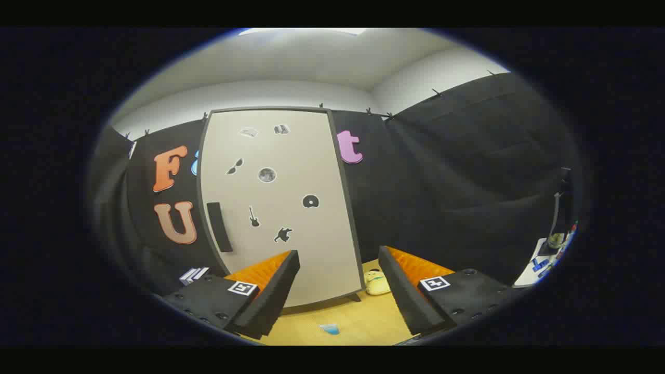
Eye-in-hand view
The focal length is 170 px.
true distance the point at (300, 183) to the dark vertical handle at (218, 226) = 22 cm
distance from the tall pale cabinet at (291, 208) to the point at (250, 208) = 10 cm
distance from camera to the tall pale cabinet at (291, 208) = 39 cm
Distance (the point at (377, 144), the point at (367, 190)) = 42 cm
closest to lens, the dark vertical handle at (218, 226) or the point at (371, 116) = the dark vertical handle at (218, 226)
